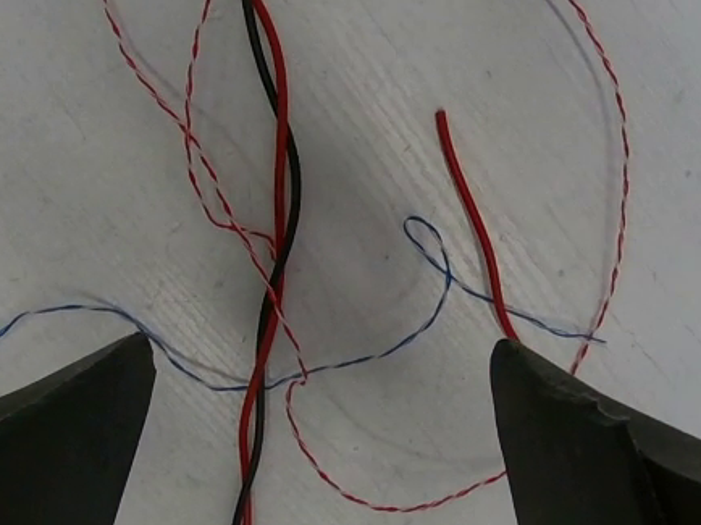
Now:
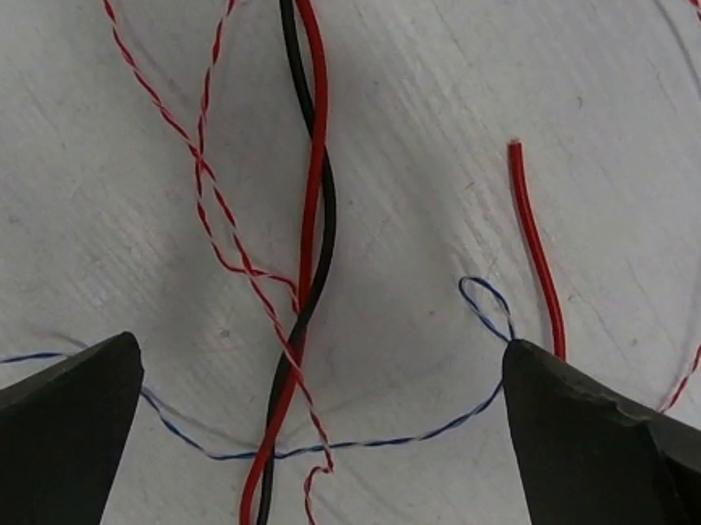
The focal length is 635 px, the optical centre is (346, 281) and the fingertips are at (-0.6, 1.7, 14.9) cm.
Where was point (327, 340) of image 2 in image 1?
[301, 285]
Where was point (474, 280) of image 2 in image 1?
[418, 223]
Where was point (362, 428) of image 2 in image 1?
[333, 355]
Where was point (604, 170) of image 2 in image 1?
[516, 128]
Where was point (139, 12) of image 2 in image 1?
[138, 30]
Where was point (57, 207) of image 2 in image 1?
[80, 188]
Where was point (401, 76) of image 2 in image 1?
[344, 65]
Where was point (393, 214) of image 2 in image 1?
[347, 175]
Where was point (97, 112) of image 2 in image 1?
[109, 110]
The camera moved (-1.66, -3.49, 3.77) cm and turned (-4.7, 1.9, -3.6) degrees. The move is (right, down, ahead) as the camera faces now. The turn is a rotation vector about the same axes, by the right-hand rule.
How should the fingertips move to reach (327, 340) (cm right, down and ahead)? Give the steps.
In image 1: (301, 285)
Lens distortion: small
Without the rotation = (301, 285) rotated by (4.7, -1.9, 3.6) degrees = (281, 229)
Disparity in y = 229 - 340 = -111 px
Pixels from centre = 229 - 281 = -52 px
Depth = (focal length * move down - pixels from centre * move ahead) / disparity = (635 * (-3.49) - (-52) * 3.77) / (-111) = (-2216.15 - (-196.04)) / (-111) = -2020.11 / (-111) = 18.2 cm
Right of the camera = (x - centre x) * depth / focal length = (327 - 346) * 18.2 / 635 = -0.5 cm
Down from the camera = (y - centre y) * depth / focal length = (340 - 281) * 18.2 / 635 = 1.7 cm
From the fingertips = (right, down, depth) - fingertips = (-0.5, 1.7, 18.2) - (-0.6, 1.7, 14.9) = (0.1, 0.0, 3.3) cm
Would closing now pinch that exact spot? no
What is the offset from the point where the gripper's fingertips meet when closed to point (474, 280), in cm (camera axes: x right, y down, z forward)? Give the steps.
In image 1: (418, 223)
Lens distortion: small
Without the rotation = (418, 223) rotated by (4.7, -1.9, 3.6) degrees = (403, 174)
Disparity in y = 174 - 280 = -106 px
Pixels from centre = 174 - 281 = -107 px
Depth = (focal length * move down - pixels from centre * move ahead) / disparity = (635 * (-3.49) - (-107) * 3.77) / (-106) = (-2216.15 - (-403.39)) / (-106) = -1812.76 / (-106) = 17.1 cm
Right of the camera = (x - centre x) * depth / focal length = (474 - 346) * 17.1 / 635 = 3.4 cm
Down from the camera = (y - centre y) * depth / focal length = (280 - 281) * 17.1 / 635 = 0.0 cm
From the fingertips = (right, down, depth) - fingertips = (3.4, 0.0, 17.1) - (-0.6, 1.7, 14.9) = (4.0, -1.7, 2.2) cm
Would closing now pinch that exact spot? no
